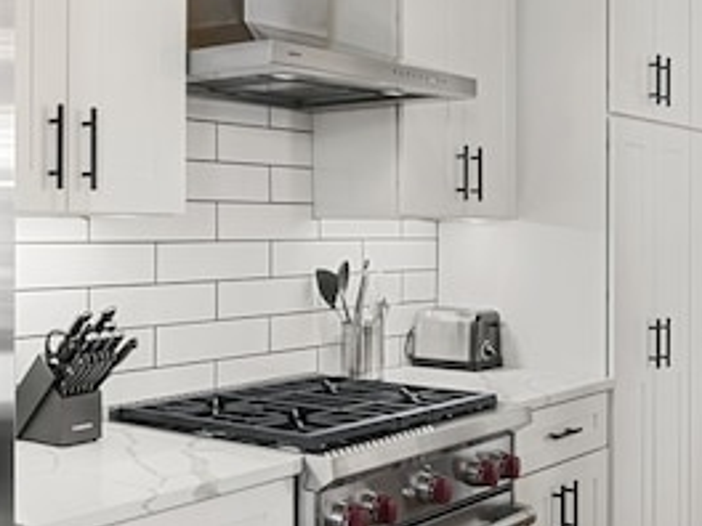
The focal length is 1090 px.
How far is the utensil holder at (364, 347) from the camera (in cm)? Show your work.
Edge pixels: (362, 317), (362, 378)
True size ≈ 17.9 cm
Size in the image = 378 - 317 = 61 px
Depth = focal length · true size / size in the image = 1090 · 17.9 / 61 = 319.9 cm
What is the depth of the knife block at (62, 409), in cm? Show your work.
Edge pixels: (43, 355), (43, 444)
True size ≈ 18.1 cm
Size in the image = 444 - 355 = 89 px
Depth = focal length · true size / size in the image = 1090 · 18.1 / 89 = 221.7 cm
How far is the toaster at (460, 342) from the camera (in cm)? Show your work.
Edge pixels: (405, 334), (503, 342)
True size ≈ 30.6 cm
Size in the image = √((503 - 405)² + (342 - 334)²) = 98 px
Depth = focal length · true size / size in the image = 1090 · 30.6 / 98 = 340.3 cm
